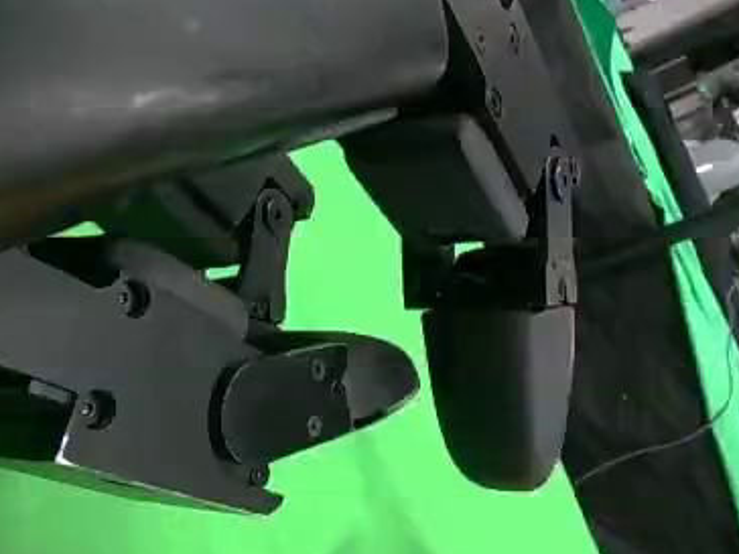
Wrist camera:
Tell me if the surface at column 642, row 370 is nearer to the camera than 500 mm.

No

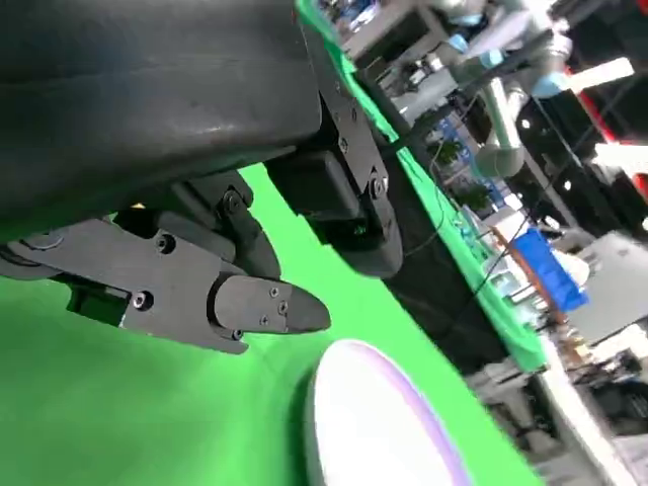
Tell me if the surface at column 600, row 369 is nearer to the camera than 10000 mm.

Yes

